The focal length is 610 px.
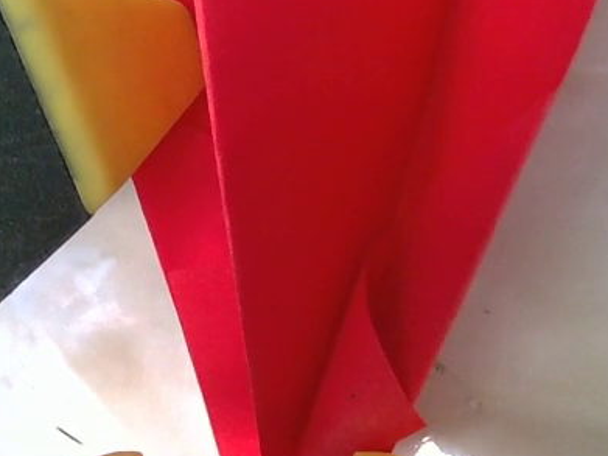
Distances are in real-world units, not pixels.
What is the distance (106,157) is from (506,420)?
3.09 inches

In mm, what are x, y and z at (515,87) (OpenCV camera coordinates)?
(32, -21, 98)

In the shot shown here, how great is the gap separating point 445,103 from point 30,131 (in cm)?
6.3

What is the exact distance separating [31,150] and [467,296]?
0.07 metres

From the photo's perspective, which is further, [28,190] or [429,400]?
[429,400]

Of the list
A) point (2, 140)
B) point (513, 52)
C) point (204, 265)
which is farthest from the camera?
point (204, 265)

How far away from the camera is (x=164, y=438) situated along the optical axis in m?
0.14

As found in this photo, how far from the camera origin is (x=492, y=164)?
101 mm

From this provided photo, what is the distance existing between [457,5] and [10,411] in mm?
156

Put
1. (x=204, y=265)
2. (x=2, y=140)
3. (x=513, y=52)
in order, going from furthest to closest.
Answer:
1. (x=204, y=265)
2. (x=513, y=52)
3. (x=2, y=140)

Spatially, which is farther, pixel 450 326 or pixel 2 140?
pixel 450 326

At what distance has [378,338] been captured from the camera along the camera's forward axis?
10.7 centimetres

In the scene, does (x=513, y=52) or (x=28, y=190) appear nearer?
(x=28, y=190)

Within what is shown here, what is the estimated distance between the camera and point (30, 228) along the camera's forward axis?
77 millimetres

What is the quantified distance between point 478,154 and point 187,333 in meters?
0.07

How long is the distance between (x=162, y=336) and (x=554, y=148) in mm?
90

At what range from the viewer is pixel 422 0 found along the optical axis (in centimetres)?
9.5

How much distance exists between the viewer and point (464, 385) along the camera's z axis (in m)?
0.11

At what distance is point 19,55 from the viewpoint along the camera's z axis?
71 millimetres

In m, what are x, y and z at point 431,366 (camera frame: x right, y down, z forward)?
(0.022, 0.025, 0.110)

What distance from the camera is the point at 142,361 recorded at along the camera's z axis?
14.2cm

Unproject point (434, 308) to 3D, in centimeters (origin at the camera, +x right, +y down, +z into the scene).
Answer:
(2.2, 1.4, 10.6)

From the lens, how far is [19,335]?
0.16 metres
